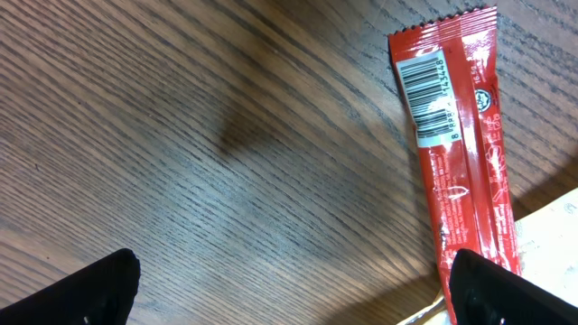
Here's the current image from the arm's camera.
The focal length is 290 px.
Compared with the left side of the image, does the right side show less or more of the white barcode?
more
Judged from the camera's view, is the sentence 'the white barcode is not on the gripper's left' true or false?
true
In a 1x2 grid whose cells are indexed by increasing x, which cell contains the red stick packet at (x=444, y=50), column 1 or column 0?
column 1
